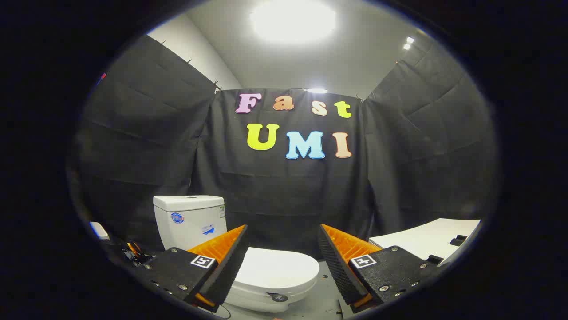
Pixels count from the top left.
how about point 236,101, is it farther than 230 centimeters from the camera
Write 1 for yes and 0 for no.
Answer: 0
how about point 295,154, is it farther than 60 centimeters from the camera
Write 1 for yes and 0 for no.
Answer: 1
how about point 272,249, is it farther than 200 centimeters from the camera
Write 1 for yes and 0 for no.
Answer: 0
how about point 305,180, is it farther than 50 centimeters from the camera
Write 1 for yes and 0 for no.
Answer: 1
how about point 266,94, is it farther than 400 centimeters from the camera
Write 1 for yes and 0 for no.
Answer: 0
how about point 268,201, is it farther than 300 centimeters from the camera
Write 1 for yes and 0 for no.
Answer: 0
